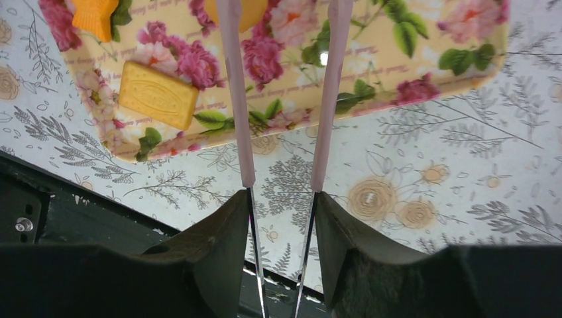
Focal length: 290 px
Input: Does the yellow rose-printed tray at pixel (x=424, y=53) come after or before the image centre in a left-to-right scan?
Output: after
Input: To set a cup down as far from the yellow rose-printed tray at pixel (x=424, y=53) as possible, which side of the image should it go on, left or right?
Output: left
